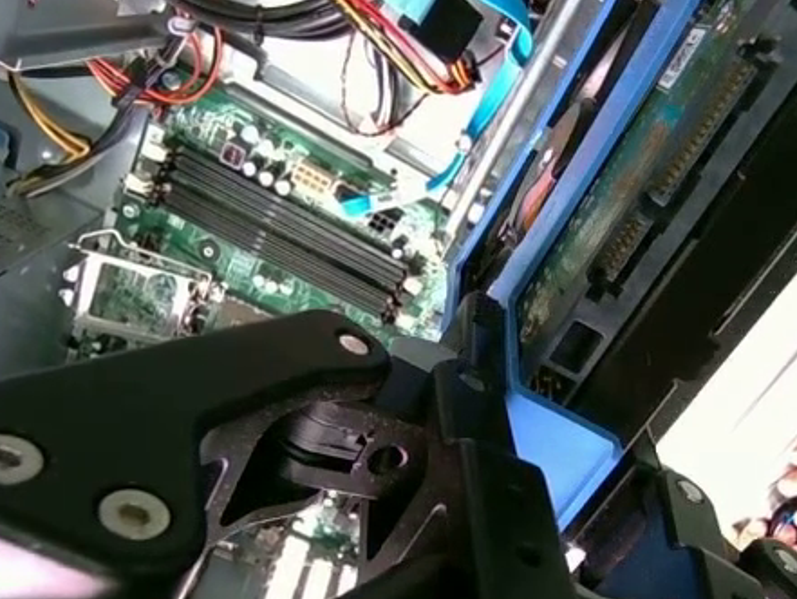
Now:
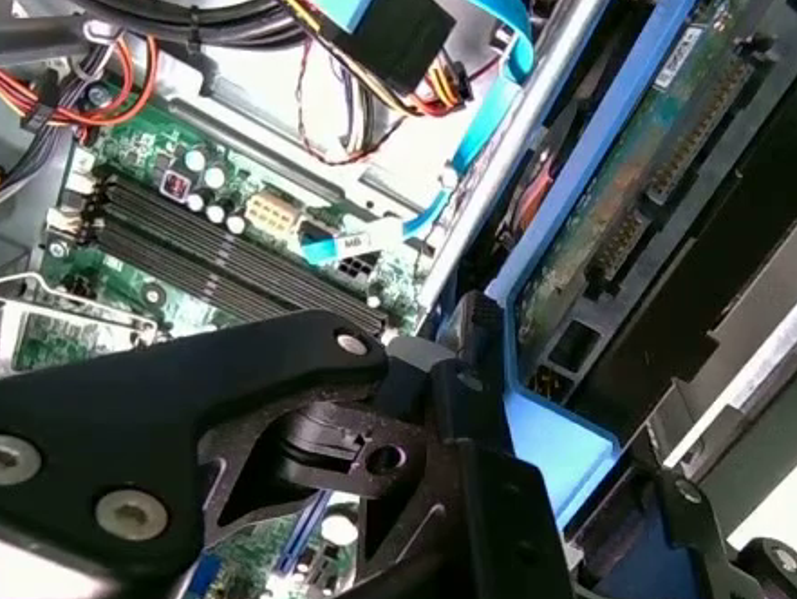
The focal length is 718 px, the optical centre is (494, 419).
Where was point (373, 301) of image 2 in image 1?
[396, 253]
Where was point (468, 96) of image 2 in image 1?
[478, 79]
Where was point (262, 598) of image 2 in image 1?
[295, 524]
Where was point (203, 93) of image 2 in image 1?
[256, 77]
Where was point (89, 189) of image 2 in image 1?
[162, 157]
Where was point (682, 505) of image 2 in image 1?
on the gripper
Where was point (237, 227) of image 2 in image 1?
[283, 189]
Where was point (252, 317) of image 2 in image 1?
[291, 269]
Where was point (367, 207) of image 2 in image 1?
[392, 173]
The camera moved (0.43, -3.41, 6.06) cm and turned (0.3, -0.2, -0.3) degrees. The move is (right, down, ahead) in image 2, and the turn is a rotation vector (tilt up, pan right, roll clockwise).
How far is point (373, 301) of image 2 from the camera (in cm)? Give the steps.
Match in image 1: (396, 253)
Lens distortion: small
Without the rotation = (396, 253) rotated by (-0.3, 0.2, 0.3) degrees = (400, 257)
Parallax in y = 257 − 301 = -44 px
Pixels from centre = 257 − 419 = -162 px
Depth = (focal length × move down − pixels from centre × move ahead) / parallax = (718 × (-3.41) − (-162) × 6.06) / (-44) = (-2448.38 − (-981.72)) / (-44) = -1466.66 / (-44) = 33.3 cm
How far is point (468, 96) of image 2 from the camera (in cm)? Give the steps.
Match in image 1: (478, 79)
Lens distortion: small
Without the rotation = (478, 79) rotated by (-0.3, 0.2, 0.3) degrees = (482, 84)
Parallax in x = 482 − 468 = 14 px
Pixels from centre = 482 − 494 = -12 px
Depth = (focal length × move right − pixels from centre × move ahead) / parallax = (718 × 0.43 − (-12) × 6.06) / 14 = (308.74 − (-72.72)) / 14 = 381.46 / 14 = 27.2 cm
